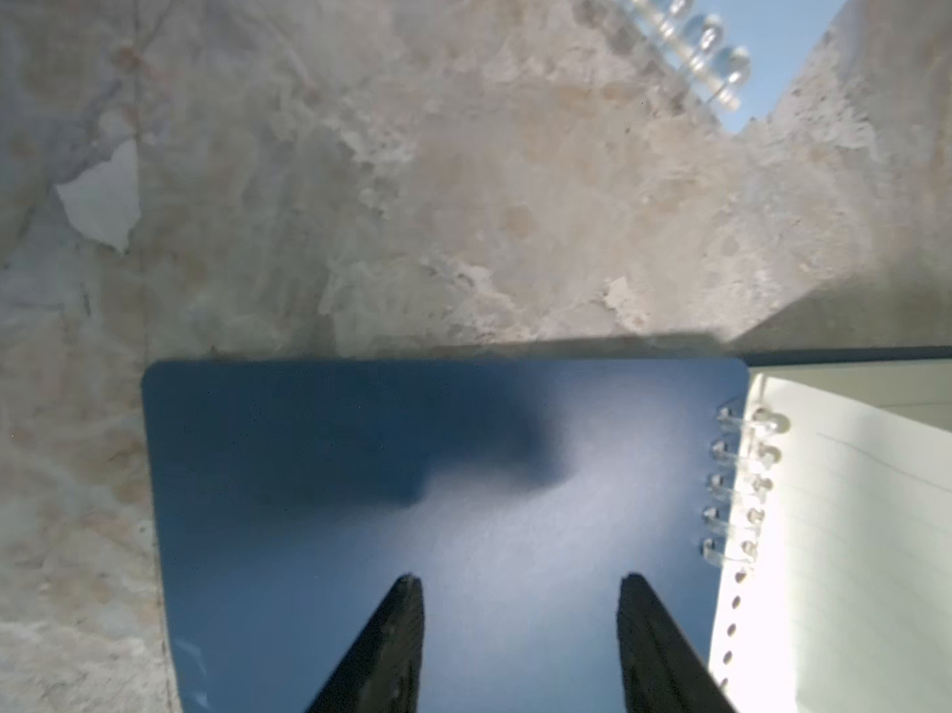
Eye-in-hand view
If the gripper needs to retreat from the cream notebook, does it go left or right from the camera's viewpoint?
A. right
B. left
B. left

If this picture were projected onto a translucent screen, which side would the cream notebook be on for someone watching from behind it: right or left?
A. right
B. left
B. left

